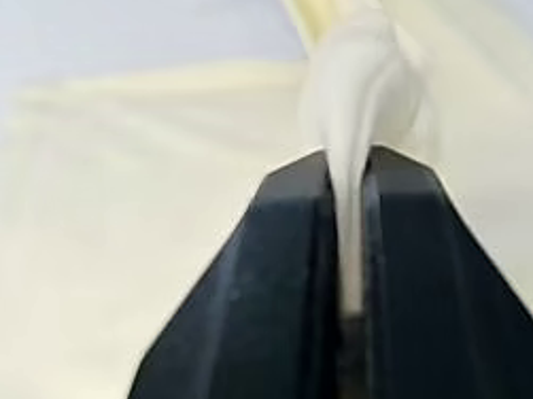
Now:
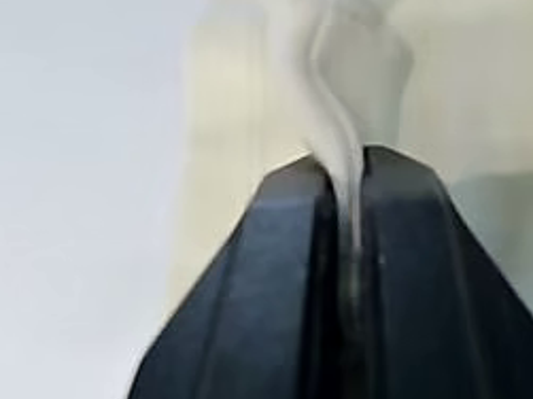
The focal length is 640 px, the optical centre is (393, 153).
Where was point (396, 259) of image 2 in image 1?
on the gripper
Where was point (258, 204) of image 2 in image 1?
on the gripper
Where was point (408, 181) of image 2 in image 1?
on the gripper
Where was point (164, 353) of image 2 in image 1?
on the gripper
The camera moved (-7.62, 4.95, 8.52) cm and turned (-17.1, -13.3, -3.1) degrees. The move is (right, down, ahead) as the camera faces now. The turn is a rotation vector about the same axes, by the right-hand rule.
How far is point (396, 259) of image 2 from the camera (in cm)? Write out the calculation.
Match in image 1: it moves with the camera, so can't triangulate
Depth by eye ≈ 6.7 cm
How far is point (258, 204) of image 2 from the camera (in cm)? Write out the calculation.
Match in image 1: it moves with the camera, so can't triangulate
Depth by eye ≈ 7.4 cm
